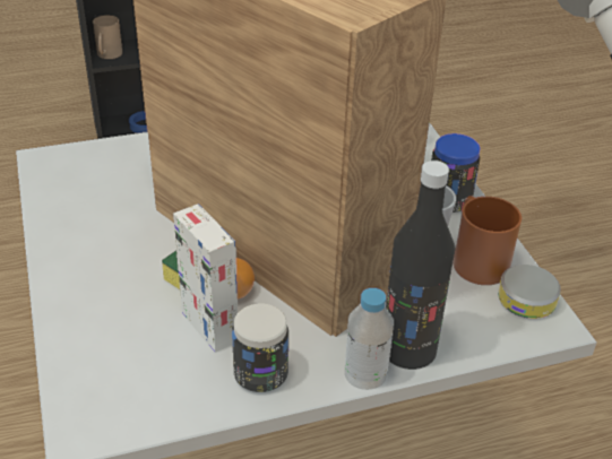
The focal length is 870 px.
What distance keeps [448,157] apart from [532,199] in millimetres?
1370

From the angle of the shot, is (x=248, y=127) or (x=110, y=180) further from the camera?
(x=110, y=180)

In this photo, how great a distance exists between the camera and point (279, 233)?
117.2 centimetres

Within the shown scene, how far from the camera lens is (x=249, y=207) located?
1.198 metres

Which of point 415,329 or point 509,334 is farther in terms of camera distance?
point 509,334

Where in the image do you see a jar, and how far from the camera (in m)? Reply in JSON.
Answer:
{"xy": [459, 164], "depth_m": 1.351}

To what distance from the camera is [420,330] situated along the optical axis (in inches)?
43.54

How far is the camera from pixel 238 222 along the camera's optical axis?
123.6cm

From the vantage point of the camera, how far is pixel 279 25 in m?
0.980

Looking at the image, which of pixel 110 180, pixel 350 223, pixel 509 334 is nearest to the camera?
pixel 350 223

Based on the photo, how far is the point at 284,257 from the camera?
1.191 m

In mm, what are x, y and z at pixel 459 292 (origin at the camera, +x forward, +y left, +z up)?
(1271, -225, -92)

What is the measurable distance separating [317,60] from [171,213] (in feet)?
1.610

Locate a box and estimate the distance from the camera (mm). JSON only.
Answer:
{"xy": [206, 275], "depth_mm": 1090}

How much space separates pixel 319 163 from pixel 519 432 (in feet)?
3.822

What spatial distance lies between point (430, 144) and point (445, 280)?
0.551 metres

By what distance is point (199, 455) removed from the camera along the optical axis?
189.7cm

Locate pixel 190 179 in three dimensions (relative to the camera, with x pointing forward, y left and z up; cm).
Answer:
(127.7, 16.9, 7.4)

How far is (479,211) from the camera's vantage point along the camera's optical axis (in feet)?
4.260

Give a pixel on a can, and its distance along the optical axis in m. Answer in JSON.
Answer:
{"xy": [528, 292], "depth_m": 1.223}

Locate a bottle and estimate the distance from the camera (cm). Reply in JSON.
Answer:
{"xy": [369, 341], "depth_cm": 106.8}
